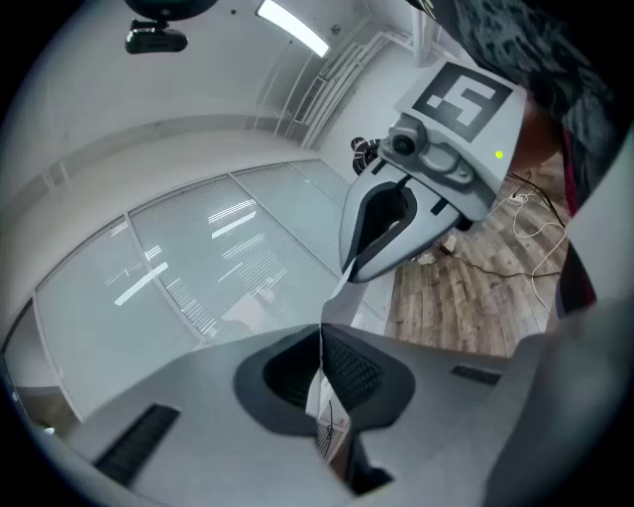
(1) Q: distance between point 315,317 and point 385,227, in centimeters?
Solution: 93.5 cm
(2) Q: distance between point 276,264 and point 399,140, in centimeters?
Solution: 99.1 cm
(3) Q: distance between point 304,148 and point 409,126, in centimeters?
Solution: 277.4 cm
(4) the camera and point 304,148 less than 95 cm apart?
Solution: No
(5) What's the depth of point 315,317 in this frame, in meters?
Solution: 0.955 m
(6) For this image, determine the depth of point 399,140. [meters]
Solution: 0.088 m
